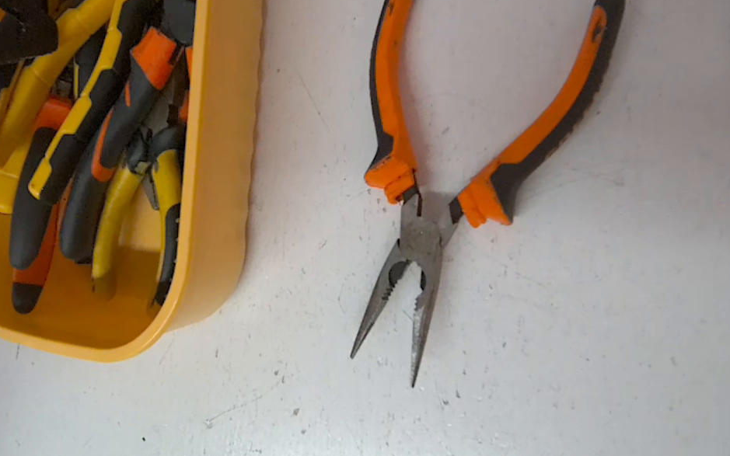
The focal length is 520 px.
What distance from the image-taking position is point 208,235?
0.23 m

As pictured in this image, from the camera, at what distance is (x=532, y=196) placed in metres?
0.23

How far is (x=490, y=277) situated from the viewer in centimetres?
23.4

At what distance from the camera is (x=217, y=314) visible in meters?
0.28

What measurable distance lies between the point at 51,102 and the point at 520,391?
272 mm

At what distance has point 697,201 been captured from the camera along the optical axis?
0.682 feet

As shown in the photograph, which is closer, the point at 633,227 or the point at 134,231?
the point at 633,227

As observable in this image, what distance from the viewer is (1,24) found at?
0.24m

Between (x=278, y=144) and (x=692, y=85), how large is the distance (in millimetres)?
183

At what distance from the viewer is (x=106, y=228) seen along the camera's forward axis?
277mm

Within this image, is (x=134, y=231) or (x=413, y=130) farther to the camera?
(x=134, y=231)

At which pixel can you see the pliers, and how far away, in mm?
(112, 88), 254 mm

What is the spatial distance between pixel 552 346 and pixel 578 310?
1.7 centimetres

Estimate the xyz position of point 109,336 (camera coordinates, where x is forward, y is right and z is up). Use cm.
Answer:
(24.8, -12.7, -5.0)

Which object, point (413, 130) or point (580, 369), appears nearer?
point (580, 369)

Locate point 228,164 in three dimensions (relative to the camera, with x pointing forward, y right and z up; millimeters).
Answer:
(249, -67, 29)

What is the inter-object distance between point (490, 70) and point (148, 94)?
162 mm

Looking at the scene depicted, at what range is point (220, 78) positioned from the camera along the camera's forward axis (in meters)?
0.23
